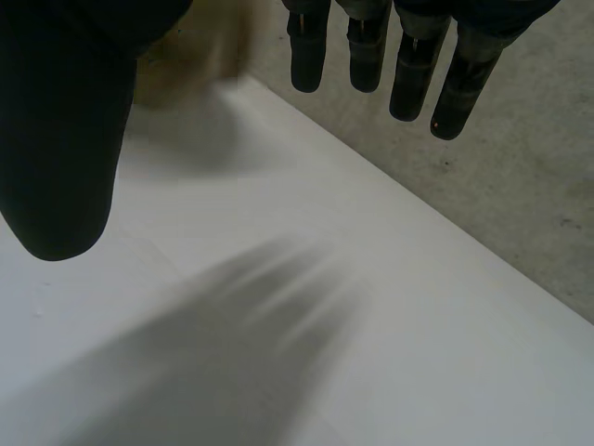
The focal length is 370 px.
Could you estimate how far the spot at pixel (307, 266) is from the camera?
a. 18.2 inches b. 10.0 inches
a
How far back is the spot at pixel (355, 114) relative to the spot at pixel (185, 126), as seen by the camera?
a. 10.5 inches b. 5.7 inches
b
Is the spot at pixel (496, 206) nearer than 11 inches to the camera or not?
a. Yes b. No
b
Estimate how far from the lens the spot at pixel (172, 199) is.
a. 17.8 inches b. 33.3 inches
a
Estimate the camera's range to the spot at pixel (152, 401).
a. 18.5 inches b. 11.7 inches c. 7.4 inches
b
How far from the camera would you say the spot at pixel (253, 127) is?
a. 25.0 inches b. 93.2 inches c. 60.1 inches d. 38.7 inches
a
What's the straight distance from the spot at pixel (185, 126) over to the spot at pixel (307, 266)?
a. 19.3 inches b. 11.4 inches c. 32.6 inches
b
